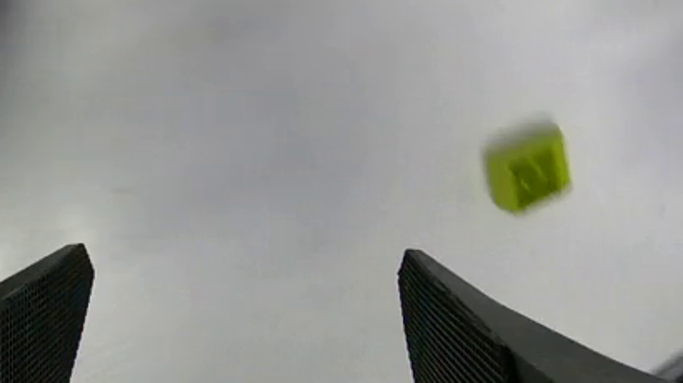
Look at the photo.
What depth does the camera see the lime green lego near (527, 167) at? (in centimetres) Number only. 35.2
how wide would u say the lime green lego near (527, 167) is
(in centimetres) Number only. 4.6
